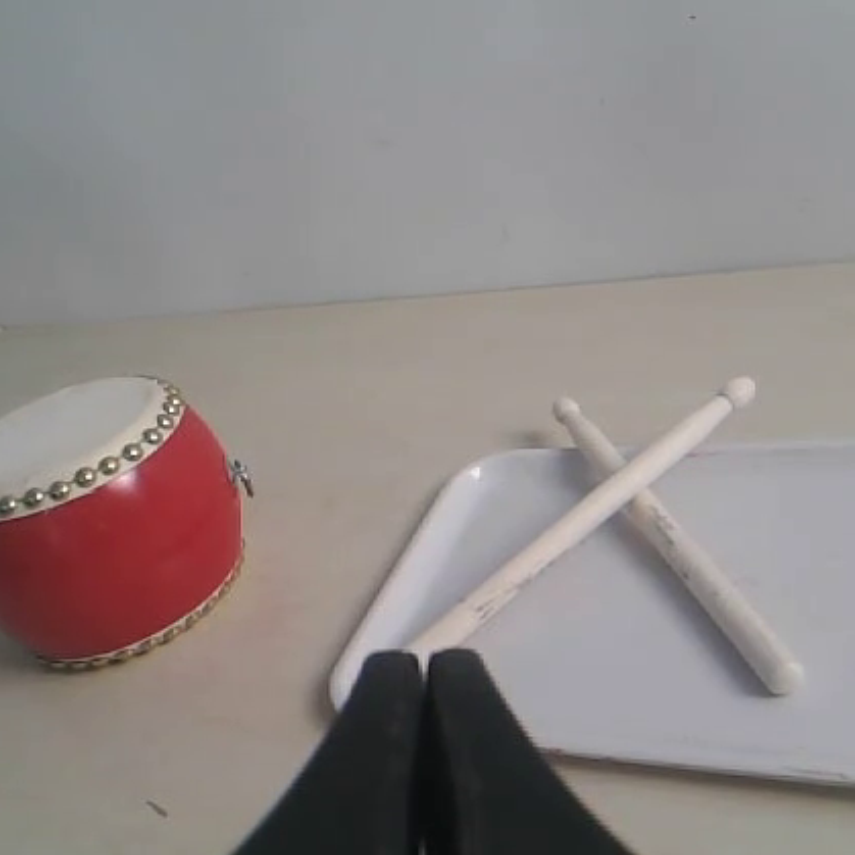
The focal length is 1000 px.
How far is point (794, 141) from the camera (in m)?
0.604
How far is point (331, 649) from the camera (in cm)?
45.8
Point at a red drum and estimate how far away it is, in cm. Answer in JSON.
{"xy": [88, 507], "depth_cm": 43.9}
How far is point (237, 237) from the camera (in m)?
0.837
